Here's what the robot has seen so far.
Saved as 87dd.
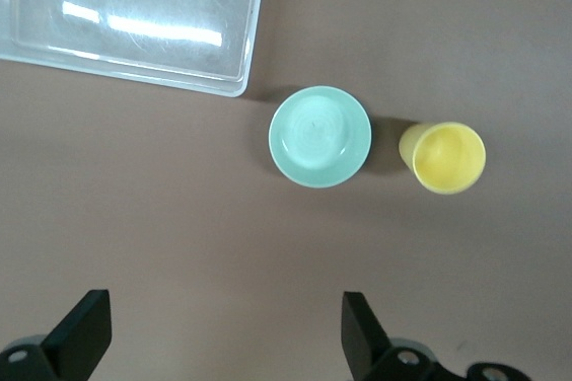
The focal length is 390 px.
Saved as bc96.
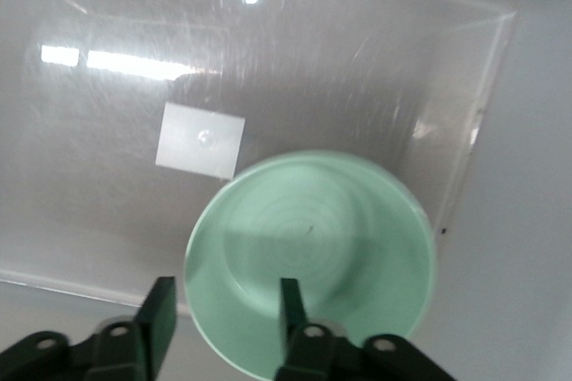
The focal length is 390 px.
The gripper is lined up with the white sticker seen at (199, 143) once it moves 1.9 cm left and 7.0 cm up.
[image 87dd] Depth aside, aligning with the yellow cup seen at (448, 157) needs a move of 24.6 cm right and 4.6 cm up.
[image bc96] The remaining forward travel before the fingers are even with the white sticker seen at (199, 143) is 6.7 cm.
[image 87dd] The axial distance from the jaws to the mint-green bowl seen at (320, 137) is 34.7 cm.
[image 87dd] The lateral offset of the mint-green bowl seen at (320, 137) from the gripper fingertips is 9.8 cm right.
